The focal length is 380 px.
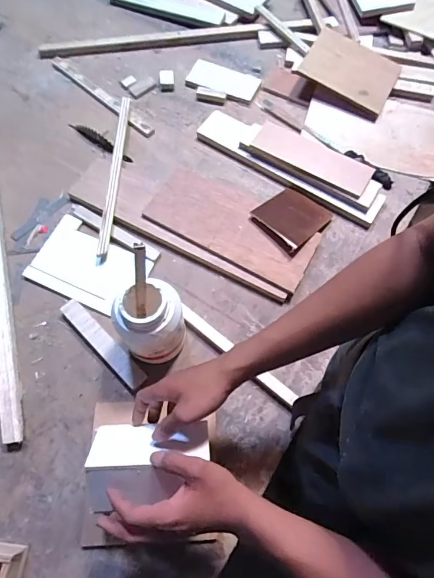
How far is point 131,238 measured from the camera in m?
0.721

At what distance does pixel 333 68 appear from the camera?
2.781 ft

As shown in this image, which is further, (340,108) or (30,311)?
(340,108)

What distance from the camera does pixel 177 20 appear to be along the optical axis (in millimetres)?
994

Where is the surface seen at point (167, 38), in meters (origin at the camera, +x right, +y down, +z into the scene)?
(-0.123, -0.623, 0.956)

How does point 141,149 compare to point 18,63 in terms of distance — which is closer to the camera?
point 141,149

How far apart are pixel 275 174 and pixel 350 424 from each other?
1.797ft

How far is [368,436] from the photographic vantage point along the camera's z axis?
1.124 feet

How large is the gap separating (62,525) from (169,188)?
22.65 inches

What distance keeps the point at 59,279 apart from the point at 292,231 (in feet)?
1.394

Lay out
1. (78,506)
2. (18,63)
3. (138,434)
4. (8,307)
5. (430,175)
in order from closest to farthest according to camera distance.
(138,434) → (78,506) → (8,307) → (430,175) → (18,63)

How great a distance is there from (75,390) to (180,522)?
0.960ft

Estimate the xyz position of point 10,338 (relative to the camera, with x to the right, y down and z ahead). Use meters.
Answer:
(-0.332, 0.081, 0.621)

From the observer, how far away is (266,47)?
3.089 feet

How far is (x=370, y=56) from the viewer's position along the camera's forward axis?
0.895 m

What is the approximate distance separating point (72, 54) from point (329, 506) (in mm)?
1076

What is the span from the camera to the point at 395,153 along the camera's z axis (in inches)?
31.98

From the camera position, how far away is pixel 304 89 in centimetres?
85.2

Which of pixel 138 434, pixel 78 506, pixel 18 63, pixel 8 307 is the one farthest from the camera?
pixel 18 63

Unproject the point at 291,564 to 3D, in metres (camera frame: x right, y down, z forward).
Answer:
(0.071, 0.262, 0.366)

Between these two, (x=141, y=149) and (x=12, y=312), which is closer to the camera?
(x=12, y=312)

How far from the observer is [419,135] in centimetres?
82.4
